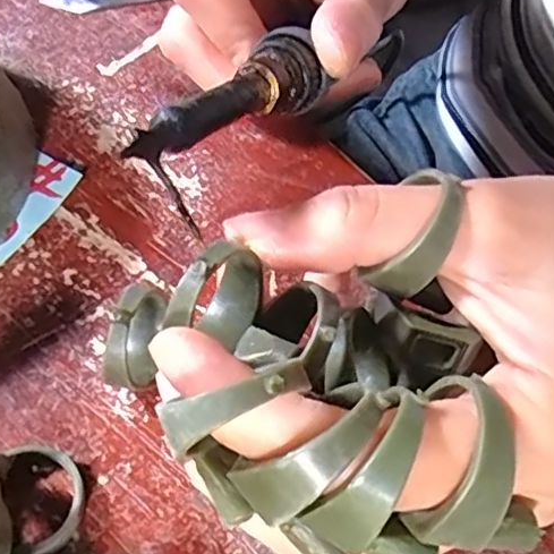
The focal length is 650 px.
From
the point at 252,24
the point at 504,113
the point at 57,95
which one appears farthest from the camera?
the point at 504,113

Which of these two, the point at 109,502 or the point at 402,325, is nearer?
the point at 402,325

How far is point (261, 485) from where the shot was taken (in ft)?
0.353

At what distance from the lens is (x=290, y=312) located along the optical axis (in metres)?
0.146

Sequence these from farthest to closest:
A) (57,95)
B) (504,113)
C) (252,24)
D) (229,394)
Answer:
(504,113)
(57,95)
(252,24)
(229,394)

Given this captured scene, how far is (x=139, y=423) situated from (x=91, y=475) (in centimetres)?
1.7

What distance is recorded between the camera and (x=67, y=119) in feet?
0.712

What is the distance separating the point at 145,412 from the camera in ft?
0.571

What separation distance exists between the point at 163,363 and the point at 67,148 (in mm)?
122

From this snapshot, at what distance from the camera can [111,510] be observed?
16.3cm

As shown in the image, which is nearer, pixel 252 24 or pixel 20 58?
pixel 252 24

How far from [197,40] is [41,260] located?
0.264ft

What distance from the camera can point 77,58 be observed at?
0.229 meters

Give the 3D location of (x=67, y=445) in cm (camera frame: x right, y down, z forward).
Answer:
(-5.3, 4.3, 17.0)

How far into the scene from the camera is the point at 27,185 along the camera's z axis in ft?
0.663

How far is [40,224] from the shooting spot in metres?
0.198

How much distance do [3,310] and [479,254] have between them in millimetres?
130

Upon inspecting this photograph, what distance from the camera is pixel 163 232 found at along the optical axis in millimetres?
198

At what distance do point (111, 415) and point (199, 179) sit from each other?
78 mm

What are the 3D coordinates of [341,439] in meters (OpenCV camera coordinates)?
(0.010, 0.025, 0.103)

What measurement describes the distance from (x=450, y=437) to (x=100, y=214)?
0.430 feet

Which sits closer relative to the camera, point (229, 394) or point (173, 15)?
point (229, 394)

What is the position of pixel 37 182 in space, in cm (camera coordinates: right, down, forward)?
(-7.5, -2.9, 20.4)
